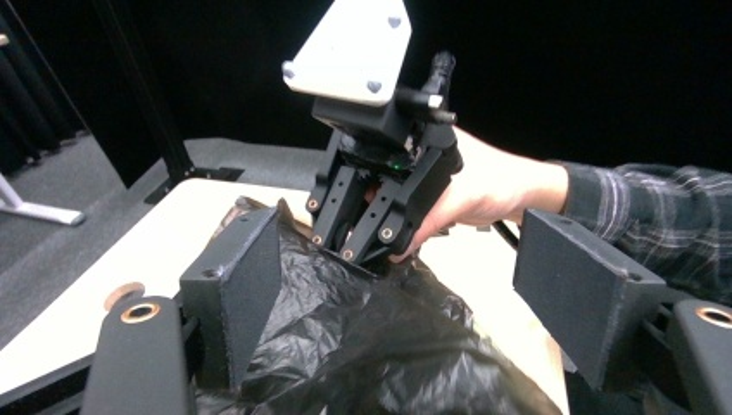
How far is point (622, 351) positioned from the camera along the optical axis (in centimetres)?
7.0

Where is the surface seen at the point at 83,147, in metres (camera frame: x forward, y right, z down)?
(2.170, -1.649, -0.350)

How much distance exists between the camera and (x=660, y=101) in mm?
1055

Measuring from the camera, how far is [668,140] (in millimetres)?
1109

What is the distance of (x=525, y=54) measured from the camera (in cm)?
108.7

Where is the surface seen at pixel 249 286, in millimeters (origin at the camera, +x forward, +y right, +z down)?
(78, -24, 16)

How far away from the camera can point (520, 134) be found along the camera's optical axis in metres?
1.231

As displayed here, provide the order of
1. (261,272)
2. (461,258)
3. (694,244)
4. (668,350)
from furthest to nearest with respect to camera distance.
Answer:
1. (461,258)
2. (694,244)
3. (261,272)
4. (668,350)

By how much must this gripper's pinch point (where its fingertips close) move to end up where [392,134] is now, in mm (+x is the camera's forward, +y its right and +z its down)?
(67, 3, -43)

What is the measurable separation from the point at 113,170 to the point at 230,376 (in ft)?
7.535

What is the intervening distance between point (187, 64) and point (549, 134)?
1425mm

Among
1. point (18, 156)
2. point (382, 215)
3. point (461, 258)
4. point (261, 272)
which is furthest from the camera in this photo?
point (18, 156)

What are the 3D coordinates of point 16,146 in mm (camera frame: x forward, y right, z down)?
(1987, -1867, -329)

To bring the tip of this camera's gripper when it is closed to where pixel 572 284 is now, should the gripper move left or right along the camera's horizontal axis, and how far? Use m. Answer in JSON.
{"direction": "right", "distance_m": 0.035}

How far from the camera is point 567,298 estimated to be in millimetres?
82

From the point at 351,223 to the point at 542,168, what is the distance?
0.143m

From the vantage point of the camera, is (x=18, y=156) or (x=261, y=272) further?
(x=18, y=156)

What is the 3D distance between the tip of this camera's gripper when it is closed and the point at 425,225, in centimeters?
9.4

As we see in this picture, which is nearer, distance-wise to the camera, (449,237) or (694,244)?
(694,244)

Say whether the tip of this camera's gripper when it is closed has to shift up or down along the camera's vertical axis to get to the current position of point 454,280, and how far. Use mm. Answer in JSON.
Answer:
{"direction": "down", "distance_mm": 82}

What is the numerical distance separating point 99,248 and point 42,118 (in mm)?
1118

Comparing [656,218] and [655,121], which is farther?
[655,121]

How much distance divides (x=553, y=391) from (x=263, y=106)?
1.494 metres

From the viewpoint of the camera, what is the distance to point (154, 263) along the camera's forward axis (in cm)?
51.8

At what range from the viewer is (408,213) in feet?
0.609

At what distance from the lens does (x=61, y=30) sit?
1.155m
